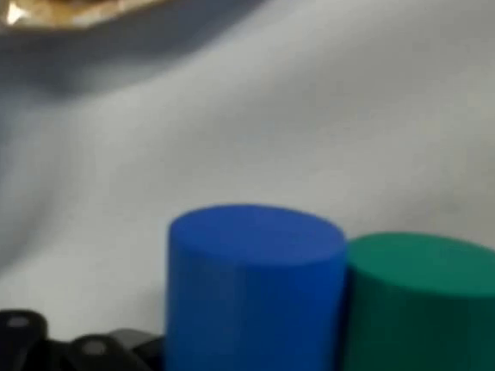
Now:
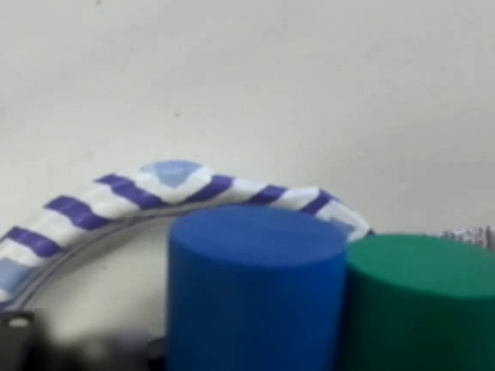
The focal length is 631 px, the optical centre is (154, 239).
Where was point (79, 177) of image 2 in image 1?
out of view
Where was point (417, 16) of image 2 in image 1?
out of view
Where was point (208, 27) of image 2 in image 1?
out of view
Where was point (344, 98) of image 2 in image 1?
out of view
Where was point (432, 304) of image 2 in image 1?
on the gripper
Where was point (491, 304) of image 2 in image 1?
on the gripper
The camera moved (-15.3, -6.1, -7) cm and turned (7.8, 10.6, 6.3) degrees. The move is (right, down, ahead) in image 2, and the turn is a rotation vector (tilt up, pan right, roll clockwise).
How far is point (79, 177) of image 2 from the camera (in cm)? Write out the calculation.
Same point in image 1: out of view, so can't triangulate
Depth ≈ 19.1 cm
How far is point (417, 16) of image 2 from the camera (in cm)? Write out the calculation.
Same point in image 1: out of view, so can't triangulate
Depth ≈ 19.7 cm
